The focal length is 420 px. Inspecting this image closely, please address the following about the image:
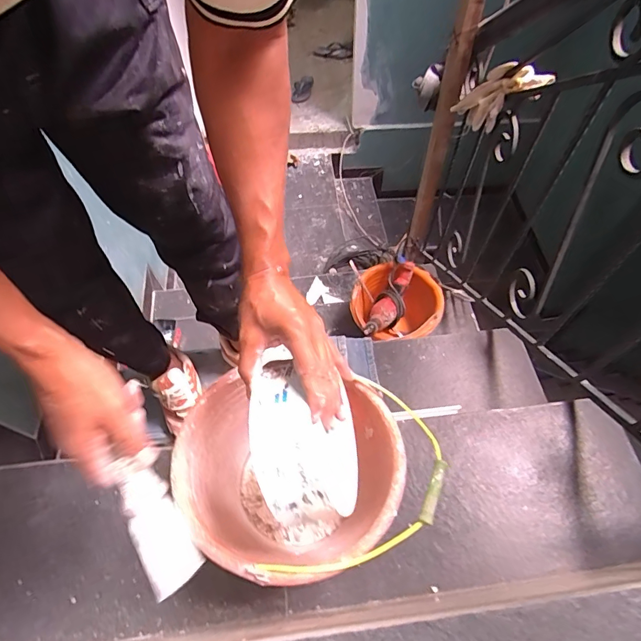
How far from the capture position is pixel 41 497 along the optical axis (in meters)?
0.701

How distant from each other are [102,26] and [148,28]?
0.172 ft

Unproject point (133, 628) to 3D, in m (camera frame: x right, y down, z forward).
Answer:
(-0.270, 0.444, 0.605)

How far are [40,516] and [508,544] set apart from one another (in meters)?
0.752

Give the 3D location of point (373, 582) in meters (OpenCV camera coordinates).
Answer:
(0.079, 0.389, 0.623)

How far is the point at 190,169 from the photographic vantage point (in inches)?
21.74

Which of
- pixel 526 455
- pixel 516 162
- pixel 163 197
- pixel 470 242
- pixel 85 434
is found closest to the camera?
pixel 85 434

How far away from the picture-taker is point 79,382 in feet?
1.193

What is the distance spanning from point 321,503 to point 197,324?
4.369 feet

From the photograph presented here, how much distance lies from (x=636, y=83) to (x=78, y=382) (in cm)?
78.0

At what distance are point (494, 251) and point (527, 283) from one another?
169mm

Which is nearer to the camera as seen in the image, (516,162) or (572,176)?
(572,176)

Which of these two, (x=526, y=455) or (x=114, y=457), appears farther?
(x=526, y=455)

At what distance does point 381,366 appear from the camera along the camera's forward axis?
1.030 metres

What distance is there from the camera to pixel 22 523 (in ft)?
2.241

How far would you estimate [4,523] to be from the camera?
2.254 feet

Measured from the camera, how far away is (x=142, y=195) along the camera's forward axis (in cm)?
53.7

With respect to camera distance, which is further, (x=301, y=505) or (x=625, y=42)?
(x=625, y=42)

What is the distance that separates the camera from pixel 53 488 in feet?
2.319

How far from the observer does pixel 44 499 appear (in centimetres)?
70.0

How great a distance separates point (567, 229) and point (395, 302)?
48.2cm

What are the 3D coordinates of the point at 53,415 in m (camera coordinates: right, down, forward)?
(-0.227, 0.080, 0.356)

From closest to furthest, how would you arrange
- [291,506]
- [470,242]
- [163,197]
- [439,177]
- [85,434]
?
[85,434]
[291,506]
[163,197]
[470,242]
[439,177]
